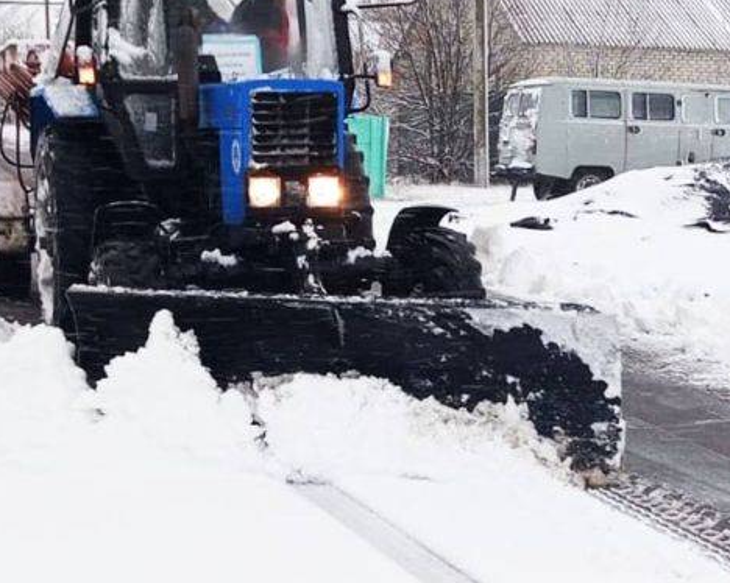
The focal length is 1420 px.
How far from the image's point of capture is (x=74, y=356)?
5.92 metres

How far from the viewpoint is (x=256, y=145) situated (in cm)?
699

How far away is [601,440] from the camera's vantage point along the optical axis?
5.65m

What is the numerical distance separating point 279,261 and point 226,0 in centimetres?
150

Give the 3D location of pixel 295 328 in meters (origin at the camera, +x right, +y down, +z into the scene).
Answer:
(-0.28, 0.15, 5.84)

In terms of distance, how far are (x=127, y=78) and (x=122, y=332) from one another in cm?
205

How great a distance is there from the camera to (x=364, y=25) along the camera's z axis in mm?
7956

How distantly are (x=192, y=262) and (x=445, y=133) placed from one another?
22144 mm

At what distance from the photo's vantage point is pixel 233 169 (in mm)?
7032

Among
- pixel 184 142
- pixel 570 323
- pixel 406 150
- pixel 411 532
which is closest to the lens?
pixel 411 532

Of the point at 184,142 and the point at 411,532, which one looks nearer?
the point at 411,532

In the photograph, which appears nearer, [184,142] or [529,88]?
[184,142]

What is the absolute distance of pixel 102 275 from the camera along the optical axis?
670cm

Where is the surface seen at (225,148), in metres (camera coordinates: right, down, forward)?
(-0.68, -0.70, 7.07)

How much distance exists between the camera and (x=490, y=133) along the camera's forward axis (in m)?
29.9

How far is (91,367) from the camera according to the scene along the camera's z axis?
584 centimetres

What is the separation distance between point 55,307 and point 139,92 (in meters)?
1.19

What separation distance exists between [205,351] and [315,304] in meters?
0.48

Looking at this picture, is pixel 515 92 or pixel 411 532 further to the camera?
pixel 515 92

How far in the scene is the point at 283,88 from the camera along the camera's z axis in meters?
7.00

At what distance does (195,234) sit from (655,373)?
108 inches

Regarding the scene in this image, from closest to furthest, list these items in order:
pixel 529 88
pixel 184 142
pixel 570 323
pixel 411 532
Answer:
pixel 411 532, pixel 570 323, pixel 184 142, pixel 529 88

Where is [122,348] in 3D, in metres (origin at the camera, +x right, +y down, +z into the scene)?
(-0.97, 0.23, 5.81)
